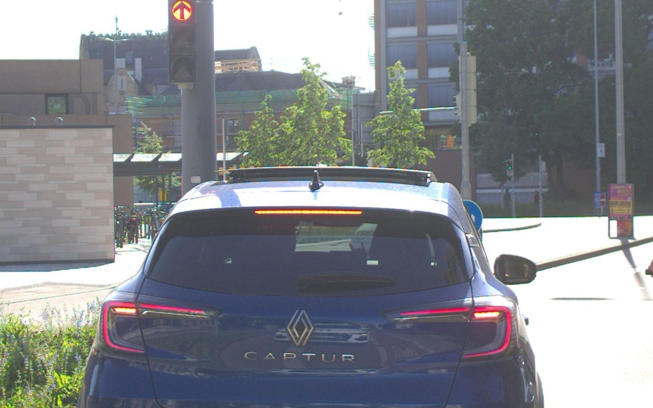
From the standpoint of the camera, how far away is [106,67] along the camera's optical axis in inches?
2789

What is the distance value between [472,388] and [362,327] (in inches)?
17.4

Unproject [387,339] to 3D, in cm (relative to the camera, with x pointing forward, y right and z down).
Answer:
(550, 21, 47)

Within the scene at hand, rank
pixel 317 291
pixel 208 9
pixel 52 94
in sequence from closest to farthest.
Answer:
pixel 317 291
pixel 208 9
pixel 52 94

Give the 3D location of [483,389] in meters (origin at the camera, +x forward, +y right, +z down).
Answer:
(5.53, 0.55, 0.64)

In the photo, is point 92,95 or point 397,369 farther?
point 92,95

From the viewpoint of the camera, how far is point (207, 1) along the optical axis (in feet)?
48.2

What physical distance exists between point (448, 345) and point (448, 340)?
27 mm

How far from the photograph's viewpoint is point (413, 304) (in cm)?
560

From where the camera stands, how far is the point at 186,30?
14.7 metres

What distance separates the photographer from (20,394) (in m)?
10.0

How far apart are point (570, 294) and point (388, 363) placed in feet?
53.8

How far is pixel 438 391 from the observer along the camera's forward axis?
554 centimetres

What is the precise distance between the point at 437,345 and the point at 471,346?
128mm

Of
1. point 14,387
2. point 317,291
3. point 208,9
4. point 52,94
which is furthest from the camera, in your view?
point 52,94

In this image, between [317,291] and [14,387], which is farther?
[14,387]

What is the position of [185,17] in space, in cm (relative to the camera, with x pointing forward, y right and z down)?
(1468, -131, -173)

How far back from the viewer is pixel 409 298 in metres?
5.54

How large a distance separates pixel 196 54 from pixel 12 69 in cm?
5671

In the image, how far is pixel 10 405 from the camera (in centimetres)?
929

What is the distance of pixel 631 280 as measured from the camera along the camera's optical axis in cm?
2433

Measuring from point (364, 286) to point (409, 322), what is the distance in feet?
0.66

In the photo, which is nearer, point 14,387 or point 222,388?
point 222,388
